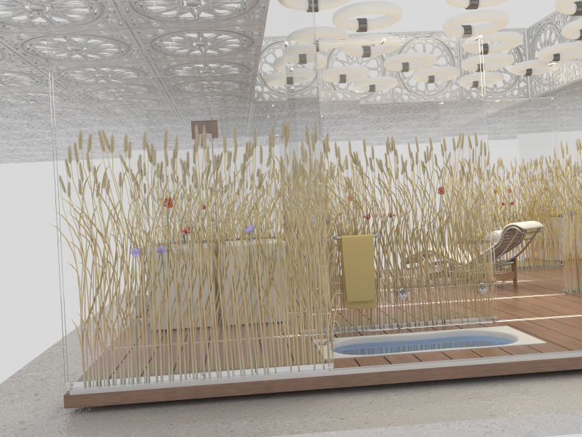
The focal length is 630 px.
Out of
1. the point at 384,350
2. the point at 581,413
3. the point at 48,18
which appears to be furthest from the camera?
the point at 384,350

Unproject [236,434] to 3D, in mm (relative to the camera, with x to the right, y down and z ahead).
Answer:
(-318, 1254, 3688)

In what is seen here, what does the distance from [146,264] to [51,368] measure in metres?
2.03

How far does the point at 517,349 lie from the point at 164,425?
2.58 m

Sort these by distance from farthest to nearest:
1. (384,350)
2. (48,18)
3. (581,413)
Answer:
(384,350) → (48,18) → (581,413)

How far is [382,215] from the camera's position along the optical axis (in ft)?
18.5

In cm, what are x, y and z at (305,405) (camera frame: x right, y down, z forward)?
(9, 122, 416)

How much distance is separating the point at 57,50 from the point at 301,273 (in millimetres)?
2214

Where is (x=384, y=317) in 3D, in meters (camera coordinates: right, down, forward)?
(0.83, 0.88, 5.64)

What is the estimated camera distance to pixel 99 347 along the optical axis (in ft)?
13.8

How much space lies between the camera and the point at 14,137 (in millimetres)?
12158

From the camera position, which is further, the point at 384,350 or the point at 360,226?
the point at 360,226

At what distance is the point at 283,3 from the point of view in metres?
4.28

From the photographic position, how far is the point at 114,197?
13.8ft

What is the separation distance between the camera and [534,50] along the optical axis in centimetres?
1074

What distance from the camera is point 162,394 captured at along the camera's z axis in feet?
14.0

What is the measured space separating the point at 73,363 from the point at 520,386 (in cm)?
301

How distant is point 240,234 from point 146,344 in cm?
96

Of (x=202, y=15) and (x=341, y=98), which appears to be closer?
(x=202, y=15)

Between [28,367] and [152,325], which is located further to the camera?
[28,367]

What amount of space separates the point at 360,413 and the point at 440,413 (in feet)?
1.59

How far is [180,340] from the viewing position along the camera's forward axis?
4246 millimetres

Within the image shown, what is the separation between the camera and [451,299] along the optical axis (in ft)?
18.7
